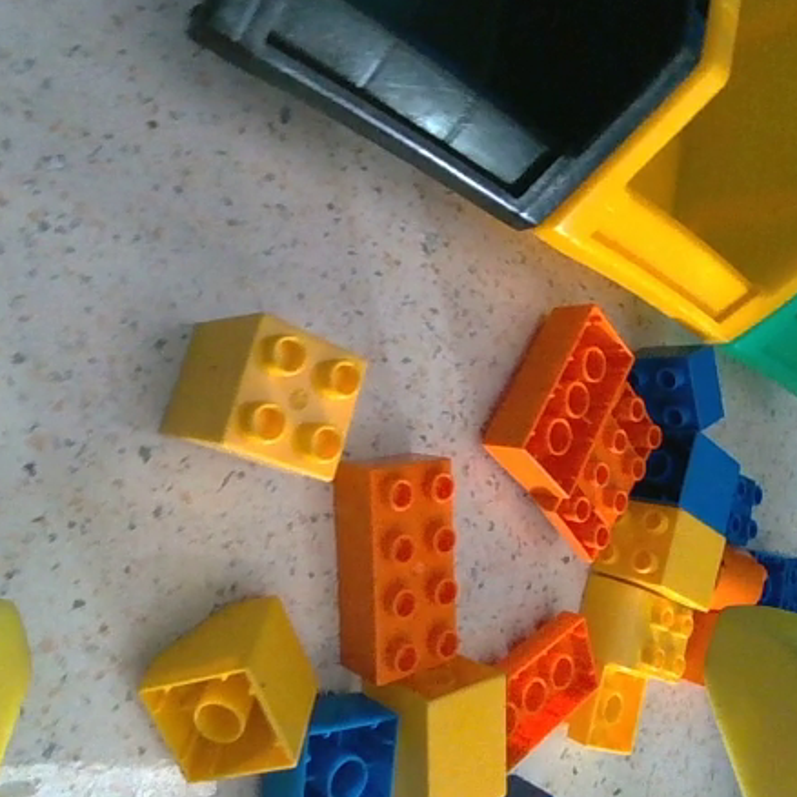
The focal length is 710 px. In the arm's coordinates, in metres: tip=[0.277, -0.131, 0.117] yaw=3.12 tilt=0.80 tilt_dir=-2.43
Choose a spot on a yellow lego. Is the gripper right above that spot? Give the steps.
Yellow lego: at (268, 393)
Where the gripper would land: (110, 523)
Error right in the picture ≈ 0.023 m
Error up in the picture ≈ 0.033 m
Picture right, in the arm's axes = (cos(yaw), sin(yaw)) = (cos(3.12), sin(3.12)) = (-1.000, 0.022)
Picture up, in the arm's axes = (-sin(yaw), cos(yaw)) = (-0.022, -1.000)
Move = error right · picture right + error up · picture up = 0.023 · (-1.000, 0.022) + 0.033 · (-0.022, -1.000) = (-0.024, -0.032) m
Goal = tip + move = (0.277, -0.131) + (-0.024, -0.032) = (0.253, -0.163) m
Length of the move = √((-0.024)² + (-0.032)²) = 0.040 m
Lined up (within 0.02 m)? 0.040 ≥ 0.02, so no
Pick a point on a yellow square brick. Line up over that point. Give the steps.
Yellow square brick: at (450, 706)
Where the gripper would land: (110, 523)
Error right in the picture ≈ 0.087 m
Error up in the picture ≈ -0.056 m
Picture right, in the arm's axes = (cos(yaw), sin(yaw)) = (cos(3.12), sin(3.12)) = (-1.000, 0.022)
Picture up, in the arm's axes = (-sin(yaw), cos(yaw)) = (-0.022, -1.000)
Move = error right · picture right + error up · picture up = 0.087 · (-1.000, 0.022) + (-0.056) · (-0.022, -1.000) = (-0.086, 0.058) m
Goal = tip + move = (0.277, -0.131) + (-0.086, 0.058) = (0.191, -0.073) m
Length of the move = √((-0.086)² + 0.058²) = 0.104 m
Lined up to begin with (within 0.02 m)? 0.104 ≥ 0.02, so no
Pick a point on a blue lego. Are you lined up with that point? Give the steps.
Blue lego: at (675, 379)
Where the gripper would land: (110, 523)
Error right in the picture ≈ 0.209 m
Error up in the picture ≈ 0.040 m
Picture right, in the arm's axes = (cos(yaw), sin(yaw)) = (cos(3.12), sin(3.12)) = (-1.000, 0.022)
Picture up, in the arm's axes = (-sin(yaw), cos(yaw)) = (-0.022, -1.000)
Move = error right · picture right + error up · picture up = 0.209 · (-1.000, 0.022) + 0.040 · (-0.022, -1.000) = (-0.210, -0.035) m
Goal = tip + move = (0.277, -0.131) + (-0.210, -0.035) = (0.067, -0.166) m
Length of the move = √((-0.210)² + (-0.035)²) = 0.213 m
Lined up (within 0.02 m)? 0.213 ≥ 0.02, so no
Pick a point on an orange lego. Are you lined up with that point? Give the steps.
Orange lego: at (393, 503)
Where the gripper would land: (110, 523)
Error right in the picture ≈ 0.073 m
Error up in the picture ≈ 0.003 m
Picture right, in the arm's axes = (cos(yaw), sin(yaw)) = (cos(3.12), sin(3.12)) = (-1.000, 0.022)
Picture up, in the arm's axes = (-sin(yaw), cos(yaw)) = (-0.022, -1.000)
Move = error right · picture right + error up · picture up = 0.073 · (-1.000, 0.022) + 0.003 · (-0.022, -1.000) = (-0.073, -0.001) m
Goal = tip + move = (0.277, -0.131) + (-0.073, -0.001) = (0.204, -0.132) m
Length of the move = √((-0.073)² + (-0.001)²) = 0.073 m
Lined up (within 0.02 m)? 0.073 ≥ 0.02, so no
